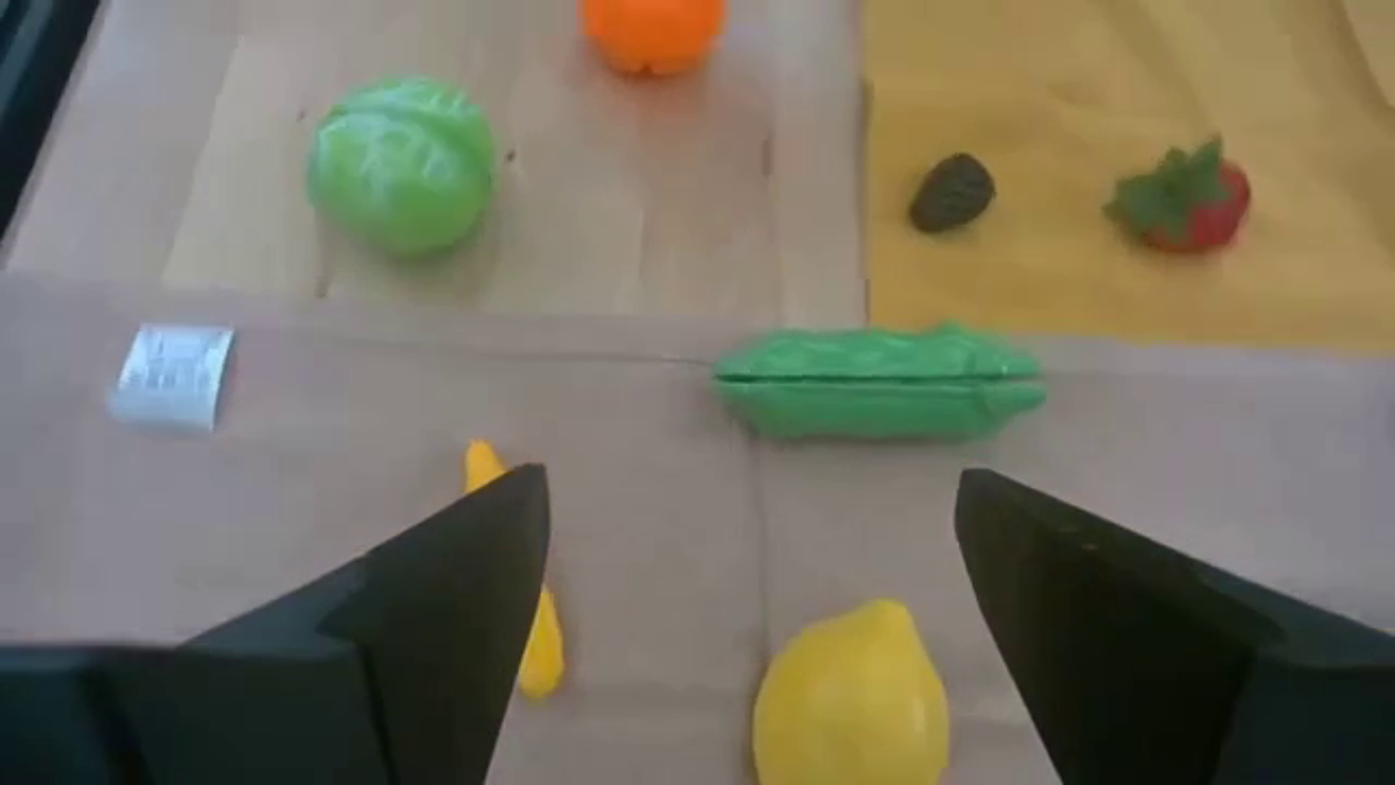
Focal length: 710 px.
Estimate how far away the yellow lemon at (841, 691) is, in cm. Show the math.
True size ≈ 4.2 cm
Opposite edges: (759, 691), (944, 691)
Size in the image = 944 - 759 = 185 px
Distance from the camera = focal length * true size / size in the image = 710 * 4.2 / 185 = 16.1 cm
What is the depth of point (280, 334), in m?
0.206
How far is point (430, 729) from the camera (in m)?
0.069
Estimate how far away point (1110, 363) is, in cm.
23.5
